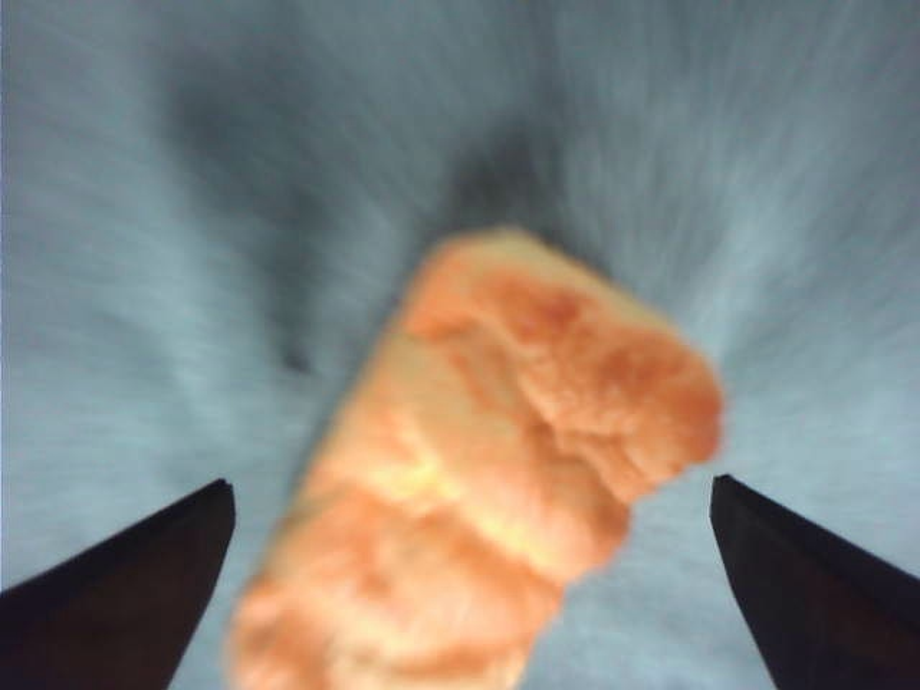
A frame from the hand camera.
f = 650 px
**Question:** Quick one: depth of the bread?
**Answer:** 4 inches

**Question:** What two moves in the plane normal to the approach direction would put the TCP in line with the bread?
**Answer:** right by 0 inches / up by 1 inch

